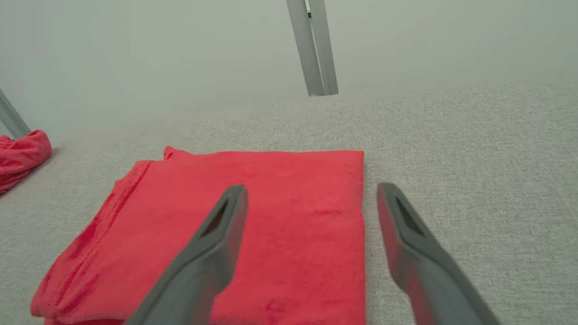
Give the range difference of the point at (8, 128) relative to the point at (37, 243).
The point at (8, 128) is 79.7 centimetres farther back.

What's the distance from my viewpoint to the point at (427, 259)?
That's 7.8 centimetres.

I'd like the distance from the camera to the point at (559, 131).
It's roughly 26.8 centimetres from the lens.

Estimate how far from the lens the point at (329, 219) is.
The point at (329, 219) sits about 21.0 centimetres away.

